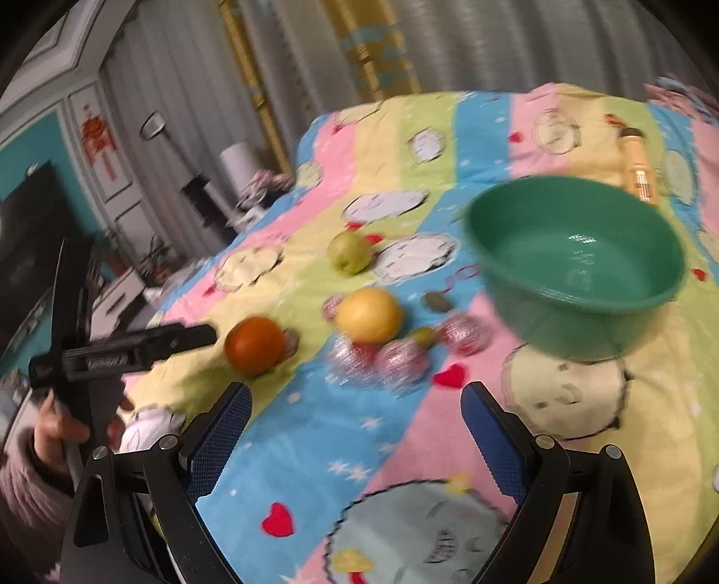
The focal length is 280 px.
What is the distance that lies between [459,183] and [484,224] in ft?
1.069

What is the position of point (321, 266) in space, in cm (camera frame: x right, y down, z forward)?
(-5.1, -5.7, 38.7)

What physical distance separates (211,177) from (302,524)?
1.789m

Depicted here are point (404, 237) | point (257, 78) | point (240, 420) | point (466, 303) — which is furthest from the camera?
point (257, 78)

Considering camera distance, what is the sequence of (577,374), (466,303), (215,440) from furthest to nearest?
(466,303) > (577,374) > (215,440)

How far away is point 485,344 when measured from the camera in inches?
8.07

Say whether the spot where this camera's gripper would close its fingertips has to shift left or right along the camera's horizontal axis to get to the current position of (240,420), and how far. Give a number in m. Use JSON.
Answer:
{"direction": "left", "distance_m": 0.047}

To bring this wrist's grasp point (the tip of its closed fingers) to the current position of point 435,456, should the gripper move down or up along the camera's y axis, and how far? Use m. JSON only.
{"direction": "down", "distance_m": 0.057}

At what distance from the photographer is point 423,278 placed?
29.6 cm

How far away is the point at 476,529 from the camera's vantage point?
10.4 cm

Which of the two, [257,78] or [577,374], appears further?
[257,78]

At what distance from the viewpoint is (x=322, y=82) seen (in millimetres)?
841

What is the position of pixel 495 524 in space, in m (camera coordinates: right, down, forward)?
(0.076, 0.120, 0.102)

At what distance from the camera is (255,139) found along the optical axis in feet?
3.766

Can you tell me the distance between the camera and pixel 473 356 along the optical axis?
201mm

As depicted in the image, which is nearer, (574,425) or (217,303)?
(574,425)

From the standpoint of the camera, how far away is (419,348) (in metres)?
0.198

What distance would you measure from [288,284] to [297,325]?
0.288 feet

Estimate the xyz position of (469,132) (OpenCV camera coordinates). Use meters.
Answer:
(0.222, -0.347, 0.439)

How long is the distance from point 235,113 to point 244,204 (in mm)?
776

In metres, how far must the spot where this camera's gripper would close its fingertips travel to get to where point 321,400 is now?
0.099

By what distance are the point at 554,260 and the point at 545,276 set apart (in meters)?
0.030

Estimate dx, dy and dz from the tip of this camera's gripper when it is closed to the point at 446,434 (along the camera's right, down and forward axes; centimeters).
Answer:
(5.7, 4.6, 3.1)

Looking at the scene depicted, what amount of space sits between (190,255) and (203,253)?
0.784ft

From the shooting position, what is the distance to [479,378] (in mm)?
184

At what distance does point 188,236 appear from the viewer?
6.144 ft

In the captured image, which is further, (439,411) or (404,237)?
(404,237)
